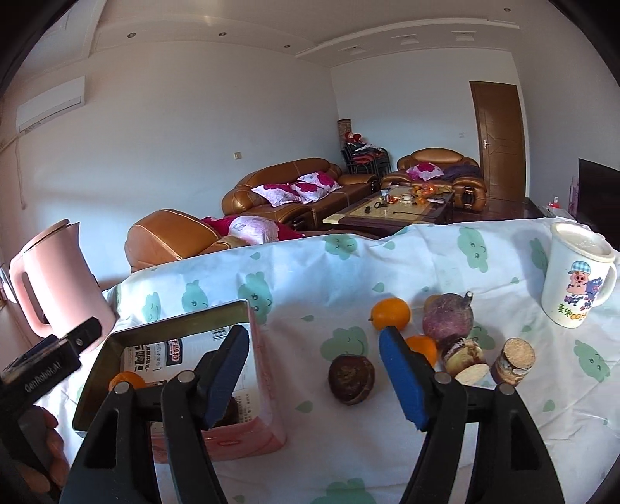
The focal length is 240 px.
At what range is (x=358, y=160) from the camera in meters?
3.68

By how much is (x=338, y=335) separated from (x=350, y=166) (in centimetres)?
408.4

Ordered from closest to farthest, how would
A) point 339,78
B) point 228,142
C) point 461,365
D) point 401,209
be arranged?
point 461,365 < point 401,209 < point 228,142 < point 339,78

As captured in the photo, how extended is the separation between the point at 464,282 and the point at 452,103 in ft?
14.09

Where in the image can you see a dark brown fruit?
(229, 412)

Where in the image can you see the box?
(267, 388)

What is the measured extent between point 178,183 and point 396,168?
3543 millimetres

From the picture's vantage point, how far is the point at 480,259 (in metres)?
0.25

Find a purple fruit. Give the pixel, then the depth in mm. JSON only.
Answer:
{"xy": [448, 316], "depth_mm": 176}

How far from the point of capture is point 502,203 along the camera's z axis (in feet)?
9.57

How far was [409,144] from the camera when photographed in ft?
11.62

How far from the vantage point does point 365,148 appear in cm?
360.8

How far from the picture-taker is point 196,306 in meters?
0.30

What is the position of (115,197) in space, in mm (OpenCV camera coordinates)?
(-1850, -652, 1586)

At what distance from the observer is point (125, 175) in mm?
1620

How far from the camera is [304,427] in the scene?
0.15 metres

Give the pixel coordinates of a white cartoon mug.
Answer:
[577, 277]

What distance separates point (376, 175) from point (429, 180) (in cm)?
91.9

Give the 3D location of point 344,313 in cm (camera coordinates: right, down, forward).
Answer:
(3.6, 5.2, 26.4)

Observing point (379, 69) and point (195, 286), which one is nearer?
point (195, 286)

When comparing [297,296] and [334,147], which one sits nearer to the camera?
[297,296]
